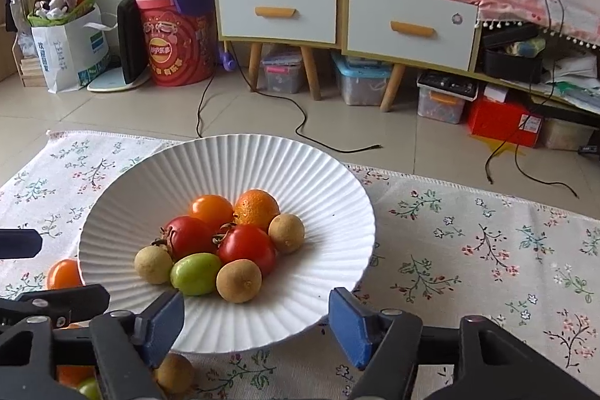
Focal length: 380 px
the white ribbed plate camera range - 296 mm
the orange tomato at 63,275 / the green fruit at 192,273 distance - 101 mm
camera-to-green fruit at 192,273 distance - 229 mm
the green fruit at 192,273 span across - 29 mm
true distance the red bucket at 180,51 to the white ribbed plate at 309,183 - 1105 mm
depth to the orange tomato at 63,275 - 248 mm
